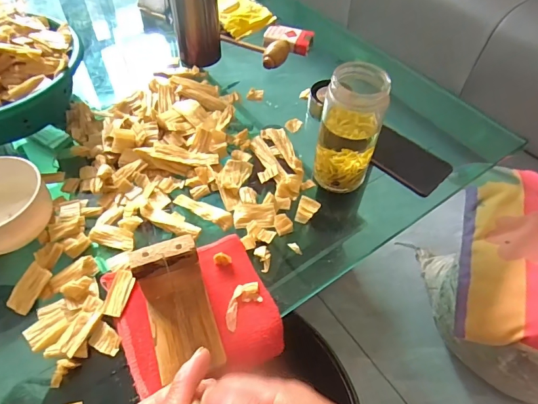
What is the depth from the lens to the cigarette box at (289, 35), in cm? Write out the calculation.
Edge pixels: (263, 34), (311, 45)
Actual size across the line of sight ≈ 8.8 cm
Size in pixels = √((311 − 263)² + (45 − 34)²) = 49 px
Focal length ≈ 380 px
Depth = focal length × actual size / size in pixels = 380 × 8.8 / 49 = 68.2 cm
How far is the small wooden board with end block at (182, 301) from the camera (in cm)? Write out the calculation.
Edge pixels: (179, 237), (214, 367)
Actual size across the line of sight ≈ 12.4 cm
Size in pixels = √((214 − 179)² + (367 − 237)²) = 135 px
Depth = focal length × actual size / size in pixels = 380 × 12.4 / 135 = 34.9 cm
